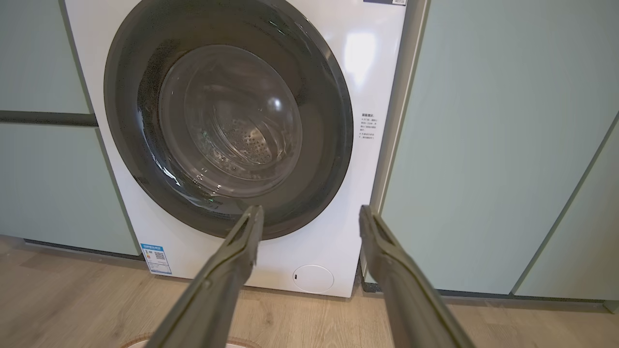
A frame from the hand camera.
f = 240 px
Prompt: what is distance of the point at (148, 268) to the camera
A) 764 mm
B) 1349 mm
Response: A

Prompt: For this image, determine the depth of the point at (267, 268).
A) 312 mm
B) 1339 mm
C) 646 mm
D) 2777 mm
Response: C

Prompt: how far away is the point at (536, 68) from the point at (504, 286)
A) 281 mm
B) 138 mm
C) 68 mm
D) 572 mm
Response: D

